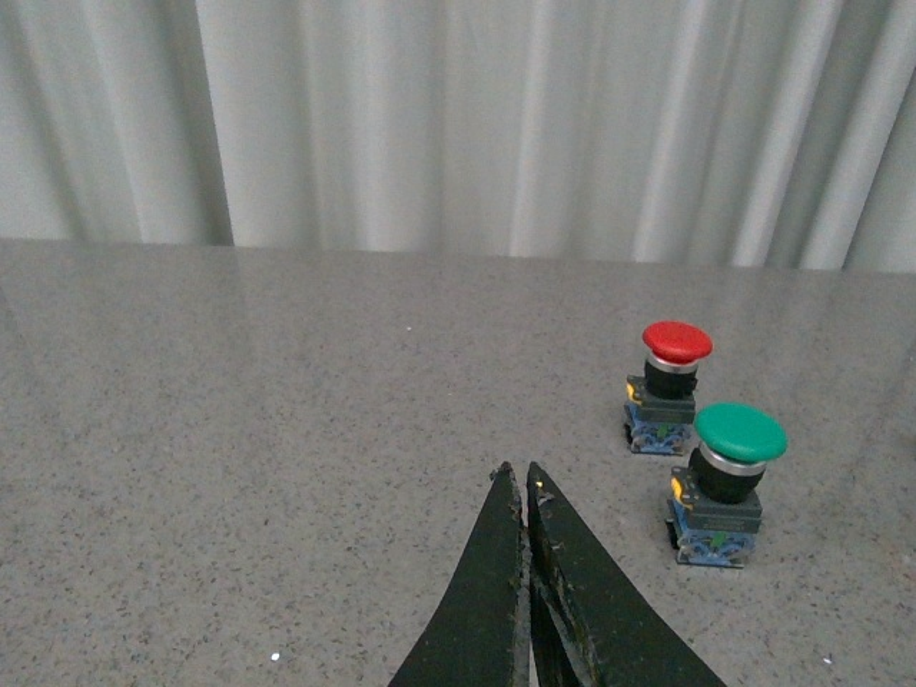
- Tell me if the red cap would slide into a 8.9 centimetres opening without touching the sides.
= yes
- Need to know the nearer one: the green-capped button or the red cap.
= green-capped button
